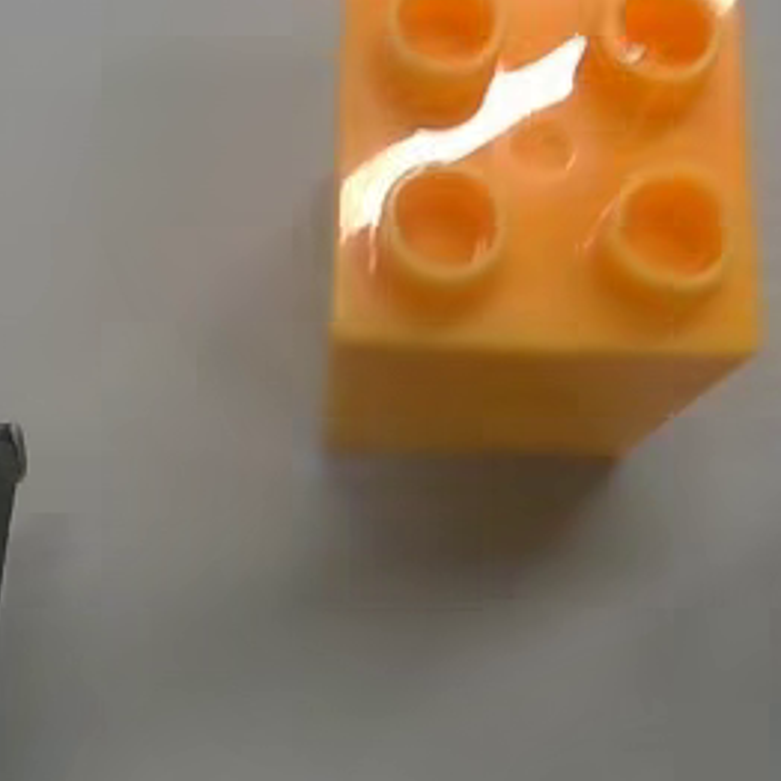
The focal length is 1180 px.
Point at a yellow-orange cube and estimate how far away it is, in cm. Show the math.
Pixel: (546, 222)
Endpoints: (337, 207), (751, 217)
Size in the image = √((751 − 337)² + (217 − 207)²) = 414 px
Actual size ≈ 3.1 cm
Depth = focal length × actual size ÷ size in the image = 1180 × 3.1 ÷ 414 = 8.8 cm
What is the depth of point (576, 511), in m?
0.110
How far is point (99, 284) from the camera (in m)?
0.122
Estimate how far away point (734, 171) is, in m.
0.091
